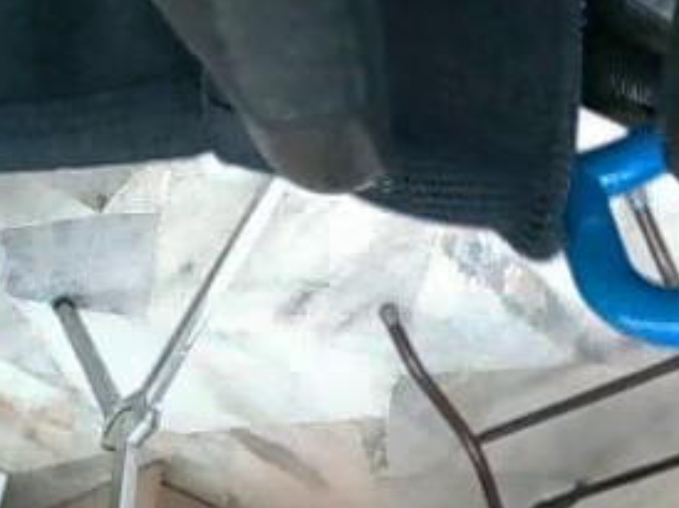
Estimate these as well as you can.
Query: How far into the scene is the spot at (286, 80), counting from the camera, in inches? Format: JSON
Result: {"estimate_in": 3.0}
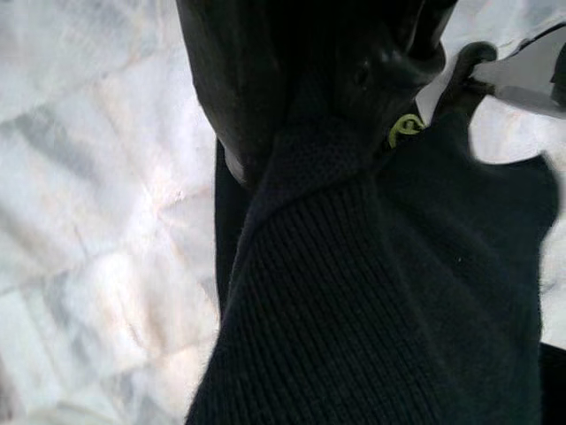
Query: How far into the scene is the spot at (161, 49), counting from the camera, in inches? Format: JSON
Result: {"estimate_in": 24.9}
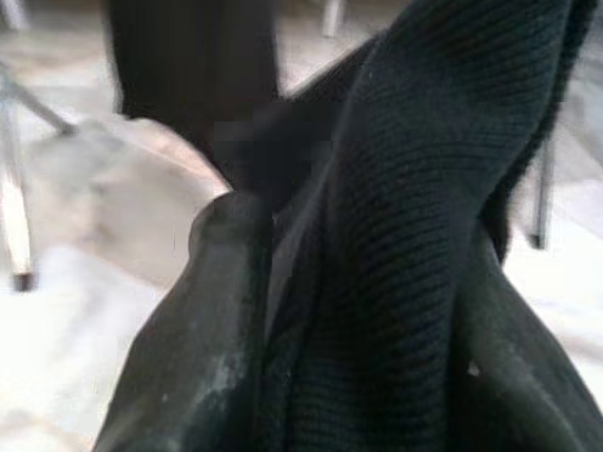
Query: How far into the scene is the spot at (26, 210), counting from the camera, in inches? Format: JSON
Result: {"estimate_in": 36.4}
